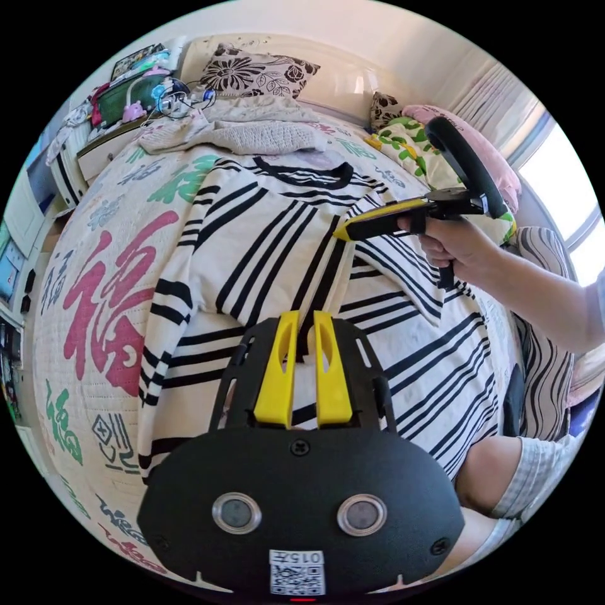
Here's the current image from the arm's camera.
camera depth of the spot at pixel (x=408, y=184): 47 cm
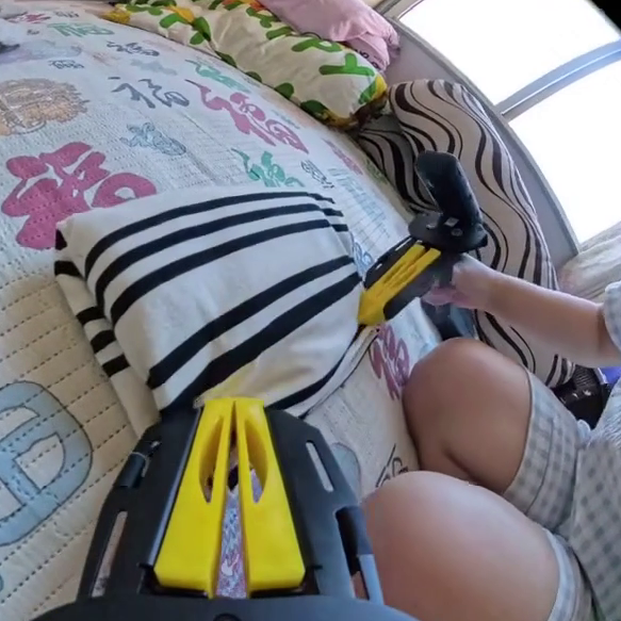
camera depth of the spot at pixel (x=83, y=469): 10 cm
